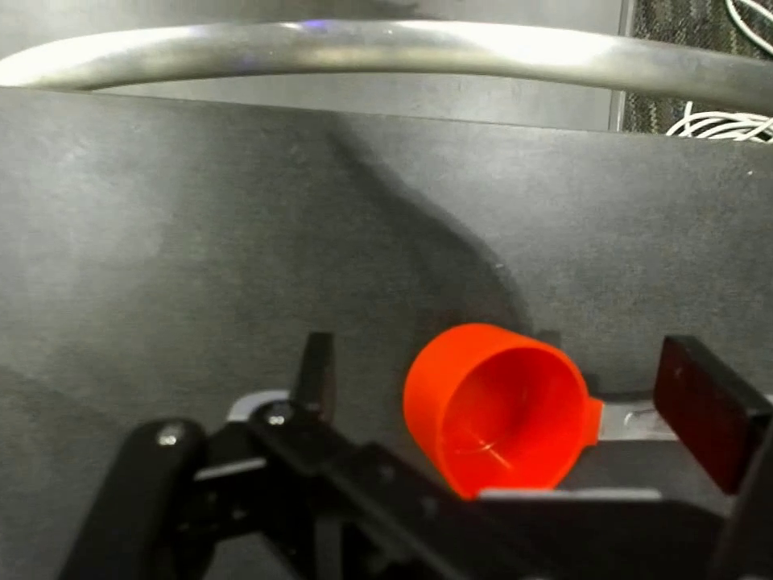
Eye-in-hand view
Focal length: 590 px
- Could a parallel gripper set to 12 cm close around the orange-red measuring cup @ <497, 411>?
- Yep.
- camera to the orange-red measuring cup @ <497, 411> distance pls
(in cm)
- About 21.3 cm.
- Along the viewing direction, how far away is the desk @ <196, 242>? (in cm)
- About 21.1 cm.
